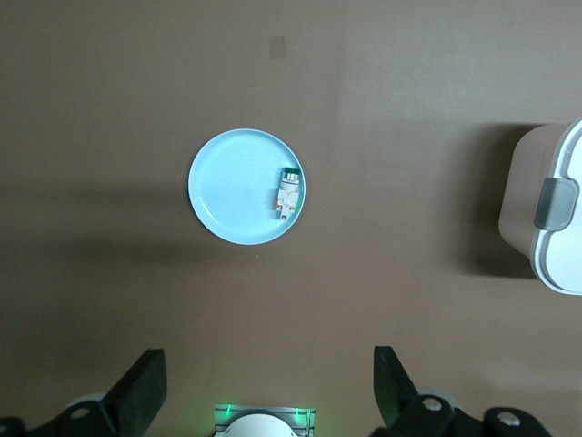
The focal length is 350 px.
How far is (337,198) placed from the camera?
578mm

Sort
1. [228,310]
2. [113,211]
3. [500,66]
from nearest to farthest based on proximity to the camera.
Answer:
[500,66] → [113,211] → [228,310]

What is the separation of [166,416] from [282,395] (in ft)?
0.77

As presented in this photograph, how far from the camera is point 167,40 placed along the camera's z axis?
51.7 centimetres

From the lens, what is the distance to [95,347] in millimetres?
649

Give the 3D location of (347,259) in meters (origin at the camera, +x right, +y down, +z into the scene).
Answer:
(0.092, 0.064, 0.605)

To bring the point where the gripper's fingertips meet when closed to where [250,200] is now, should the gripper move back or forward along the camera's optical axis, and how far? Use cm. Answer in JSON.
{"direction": "forward", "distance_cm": 41.1}

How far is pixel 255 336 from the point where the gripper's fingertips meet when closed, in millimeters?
503

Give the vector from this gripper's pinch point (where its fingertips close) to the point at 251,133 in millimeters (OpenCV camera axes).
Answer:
(-55, -199, 379)

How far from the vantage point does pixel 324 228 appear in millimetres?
591

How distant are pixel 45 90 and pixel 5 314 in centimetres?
40.5

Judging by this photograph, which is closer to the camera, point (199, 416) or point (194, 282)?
point (194, 282)

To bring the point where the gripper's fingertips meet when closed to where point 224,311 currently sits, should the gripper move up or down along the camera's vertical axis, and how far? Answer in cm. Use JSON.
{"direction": "down", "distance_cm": 9.8}

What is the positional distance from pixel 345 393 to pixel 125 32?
0.72 m

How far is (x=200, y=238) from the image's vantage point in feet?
1.95

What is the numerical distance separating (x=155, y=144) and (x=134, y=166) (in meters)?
0.05

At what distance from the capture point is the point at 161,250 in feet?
1.97

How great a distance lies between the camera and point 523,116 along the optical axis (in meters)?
0.54

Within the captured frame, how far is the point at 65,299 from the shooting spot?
62.4 cm

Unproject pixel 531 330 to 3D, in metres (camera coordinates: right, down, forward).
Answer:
(0.433, 0.196, 0.636)

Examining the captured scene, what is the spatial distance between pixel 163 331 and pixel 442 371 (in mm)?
525

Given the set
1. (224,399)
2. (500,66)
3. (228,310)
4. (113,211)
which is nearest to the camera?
(500,66)

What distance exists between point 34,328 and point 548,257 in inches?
32.82

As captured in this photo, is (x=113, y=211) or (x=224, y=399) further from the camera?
(x=224, y=399)

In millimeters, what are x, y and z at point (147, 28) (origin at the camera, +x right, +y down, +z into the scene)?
(-215, -284, 513)

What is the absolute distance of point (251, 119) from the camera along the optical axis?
54.6 centimetres
